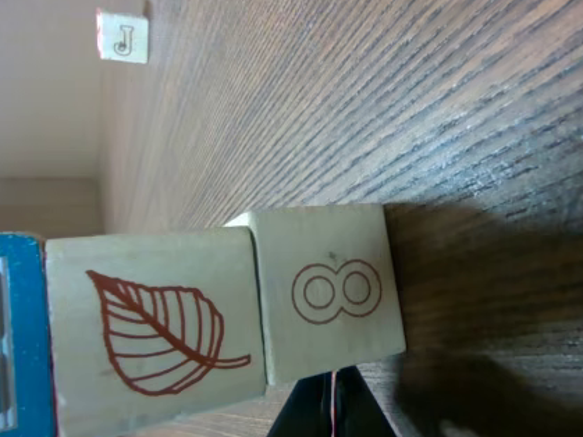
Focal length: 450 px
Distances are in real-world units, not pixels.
Query: Length of the straight line joining pixel (312, 221) and pixel (95, 347)? Reply in plain English.
Result: Best guess: 1.6 inches.
Query: How much distance separates the camera from pixel (223, 401)? Reply in plain English.
Result: 2.9 inches from the camera.
Query: How far is pixel (377, 276) from me, looking through this camera? Reply in plain English.
Result: Roughly 3.5 inches from the viewpoint.
Query: Which has the larger depth value, pixel (312, 221) or pixel (71, 191)? Reply in plain English.
Result: Pixel (71, 191), it's more distant.
Query: What depth does the camera see pixel (354, 388) at? Reply in plain English.
Result: I'd estimate 3.0 inches.
